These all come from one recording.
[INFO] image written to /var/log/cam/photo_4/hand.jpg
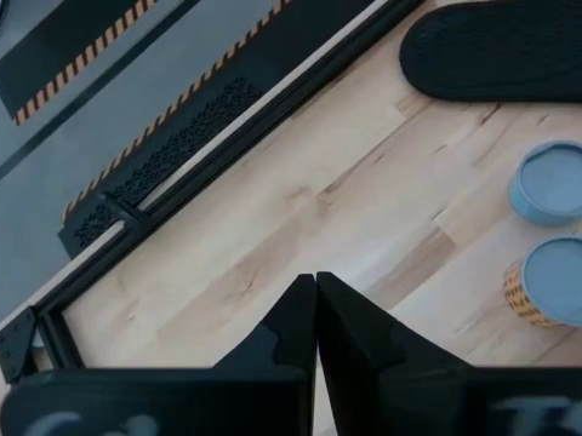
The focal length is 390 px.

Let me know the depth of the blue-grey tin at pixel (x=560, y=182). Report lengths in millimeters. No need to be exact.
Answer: 328 millimeters
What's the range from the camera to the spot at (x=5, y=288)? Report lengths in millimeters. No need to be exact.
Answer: 1656 millimeters
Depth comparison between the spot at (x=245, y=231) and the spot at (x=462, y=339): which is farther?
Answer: The spot at (x=245, y=231)
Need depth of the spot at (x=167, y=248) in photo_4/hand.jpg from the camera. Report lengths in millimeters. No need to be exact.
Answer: 436 millimeters
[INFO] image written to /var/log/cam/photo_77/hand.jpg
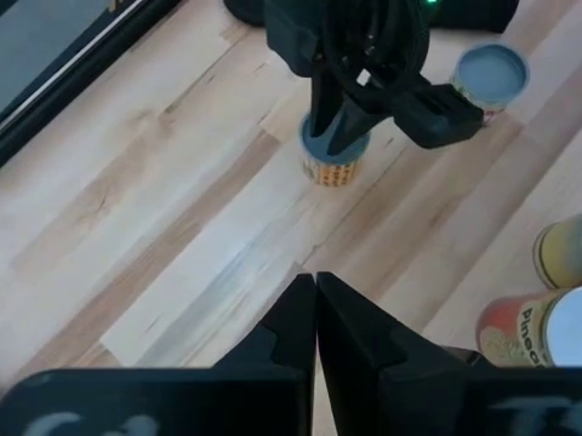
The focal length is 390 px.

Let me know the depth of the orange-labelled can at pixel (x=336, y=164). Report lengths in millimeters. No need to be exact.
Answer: 344 millimeters
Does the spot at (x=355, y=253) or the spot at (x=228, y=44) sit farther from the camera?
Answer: The spot at (x=228, y=44)
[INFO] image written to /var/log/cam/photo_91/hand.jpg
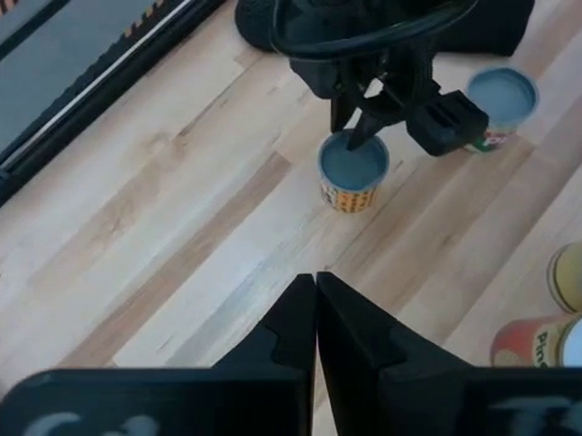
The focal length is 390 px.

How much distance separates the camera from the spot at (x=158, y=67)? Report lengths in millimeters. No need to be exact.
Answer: 484 millimeters
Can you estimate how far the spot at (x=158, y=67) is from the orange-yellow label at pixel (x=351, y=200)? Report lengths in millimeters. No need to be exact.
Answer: 302 millimeters
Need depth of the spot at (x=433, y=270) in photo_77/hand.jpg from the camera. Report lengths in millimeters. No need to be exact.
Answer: 378 millimeters
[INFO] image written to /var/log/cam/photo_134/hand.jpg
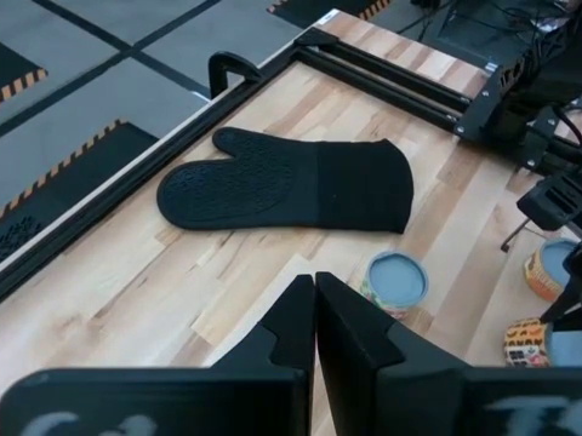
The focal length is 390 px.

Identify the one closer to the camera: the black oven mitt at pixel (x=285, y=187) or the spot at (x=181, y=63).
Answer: The black oven mitt at pixel (x=285, y=187)
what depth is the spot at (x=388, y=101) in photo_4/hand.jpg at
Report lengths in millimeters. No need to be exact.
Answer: 419 millimeters
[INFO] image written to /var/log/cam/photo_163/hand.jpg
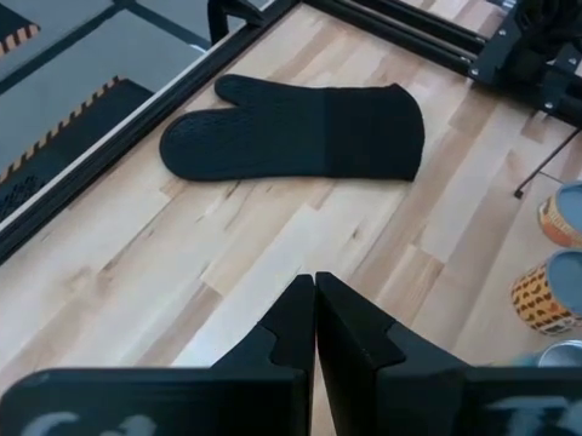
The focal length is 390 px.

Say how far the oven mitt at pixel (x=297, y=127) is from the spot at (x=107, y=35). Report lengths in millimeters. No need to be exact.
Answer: 1880 millimeters
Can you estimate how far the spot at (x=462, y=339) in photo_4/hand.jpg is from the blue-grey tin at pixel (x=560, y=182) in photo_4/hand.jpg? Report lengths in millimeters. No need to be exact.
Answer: 153 millimeters
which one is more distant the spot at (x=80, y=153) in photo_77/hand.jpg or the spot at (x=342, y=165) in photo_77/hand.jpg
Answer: The spot at (x=80, y=153) in photo_77/hand.jpg
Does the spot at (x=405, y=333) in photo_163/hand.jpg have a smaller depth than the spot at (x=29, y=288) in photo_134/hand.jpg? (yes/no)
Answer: Yes
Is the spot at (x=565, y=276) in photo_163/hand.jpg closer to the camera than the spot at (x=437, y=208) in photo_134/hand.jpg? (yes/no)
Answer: Yes
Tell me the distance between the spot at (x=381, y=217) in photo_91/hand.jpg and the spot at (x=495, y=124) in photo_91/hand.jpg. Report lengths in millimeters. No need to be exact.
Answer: 134 millimeters
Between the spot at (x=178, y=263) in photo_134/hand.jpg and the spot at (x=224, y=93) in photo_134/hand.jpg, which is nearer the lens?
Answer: The spot at (x=178, y=263) in photo_134/hand.jpg
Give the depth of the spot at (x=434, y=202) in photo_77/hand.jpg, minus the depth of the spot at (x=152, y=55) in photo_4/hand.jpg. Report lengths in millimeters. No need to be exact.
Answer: -1423 millimeters
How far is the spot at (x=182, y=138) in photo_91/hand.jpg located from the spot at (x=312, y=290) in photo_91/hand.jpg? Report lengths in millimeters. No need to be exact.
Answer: 397 millimeters
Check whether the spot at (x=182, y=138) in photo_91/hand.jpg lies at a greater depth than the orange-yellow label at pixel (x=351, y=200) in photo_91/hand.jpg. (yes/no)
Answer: Yes
